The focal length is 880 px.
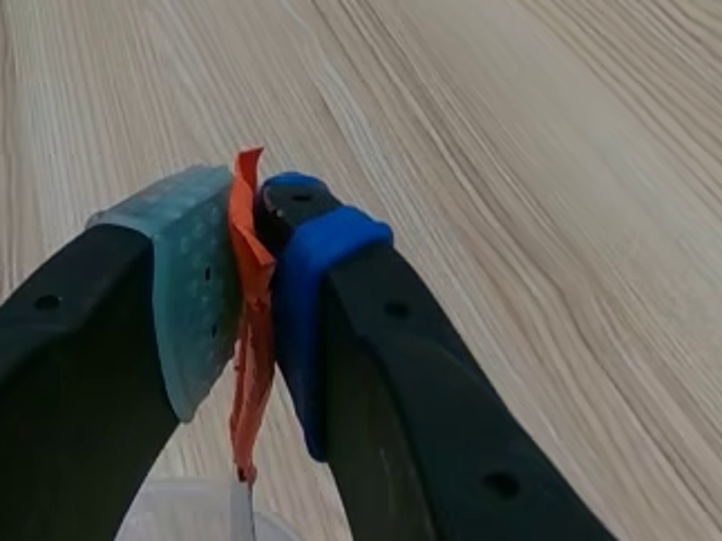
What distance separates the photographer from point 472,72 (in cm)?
40.3

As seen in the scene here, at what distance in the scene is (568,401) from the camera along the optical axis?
0.298 m

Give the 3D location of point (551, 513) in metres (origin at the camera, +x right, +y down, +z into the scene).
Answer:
(0.014, 0.017, 0.065)

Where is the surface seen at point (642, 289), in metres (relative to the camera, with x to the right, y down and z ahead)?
(0.100, 0.006, 0.318)

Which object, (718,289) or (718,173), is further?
(718,173)

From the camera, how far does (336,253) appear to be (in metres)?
0.102

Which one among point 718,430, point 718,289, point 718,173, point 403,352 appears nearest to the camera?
point 403,352

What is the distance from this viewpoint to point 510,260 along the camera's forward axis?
0.336m

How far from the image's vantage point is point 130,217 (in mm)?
104

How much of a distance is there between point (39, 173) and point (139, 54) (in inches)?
3.53

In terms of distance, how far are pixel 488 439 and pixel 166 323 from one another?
0.154 feet

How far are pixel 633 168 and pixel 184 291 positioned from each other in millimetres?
280

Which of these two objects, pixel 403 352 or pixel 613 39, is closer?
pixel 403 352

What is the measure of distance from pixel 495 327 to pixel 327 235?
22.3 centimetres

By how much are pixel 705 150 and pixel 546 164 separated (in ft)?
0.205

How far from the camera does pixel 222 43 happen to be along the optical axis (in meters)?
0.453

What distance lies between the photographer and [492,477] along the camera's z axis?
0.069 meters

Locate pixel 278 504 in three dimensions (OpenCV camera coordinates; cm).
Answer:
(-2.7, 7.6, 29.4)

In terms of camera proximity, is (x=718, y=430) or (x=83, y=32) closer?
(x=718, y=430)

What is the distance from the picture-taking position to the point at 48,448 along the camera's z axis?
81 millimetres

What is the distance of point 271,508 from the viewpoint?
11.58 inches

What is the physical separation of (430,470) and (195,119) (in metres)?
0.371

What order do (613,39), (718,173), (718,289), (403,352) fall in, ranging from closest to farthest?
(403,352) → (718,289) → (718,173) → (613,39)
